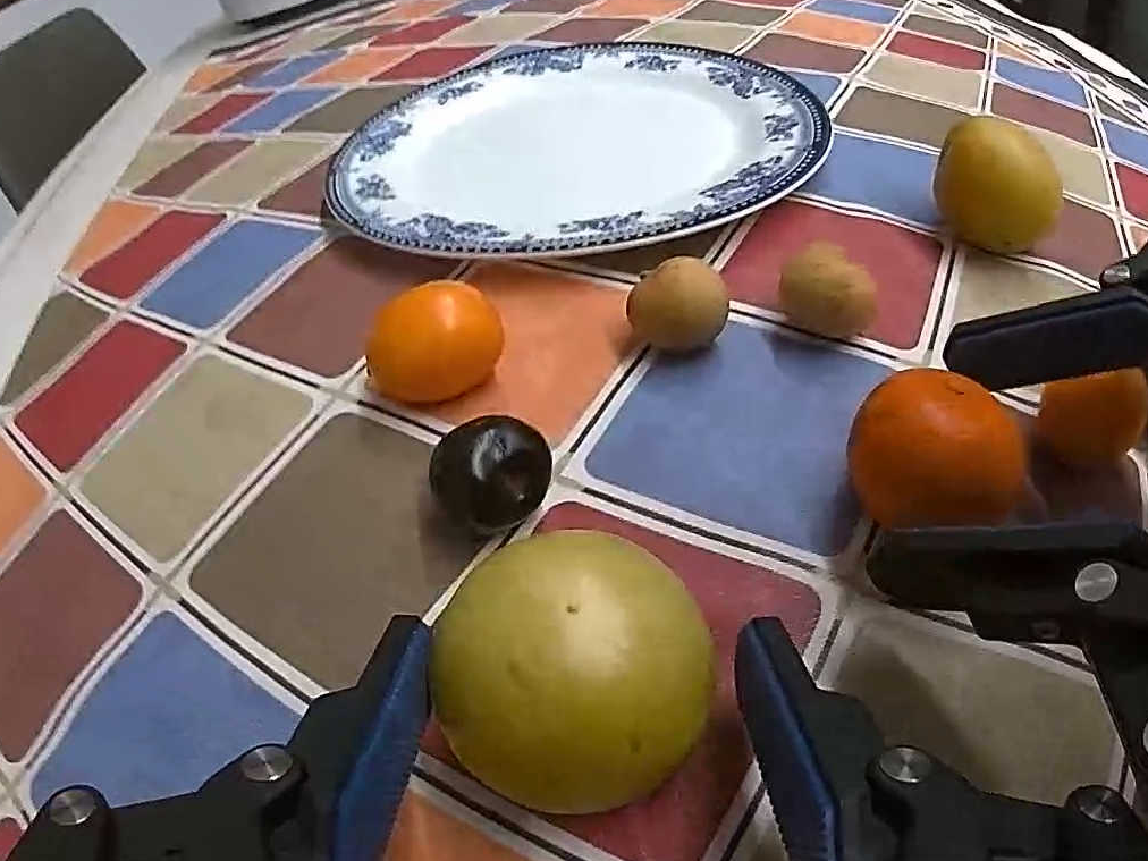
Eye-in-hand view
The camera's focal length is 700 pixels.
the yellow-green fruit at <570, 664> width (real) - 4.6 cm.
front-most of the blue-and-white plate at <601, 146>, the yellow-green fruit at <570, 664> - The yellow-green fruit.
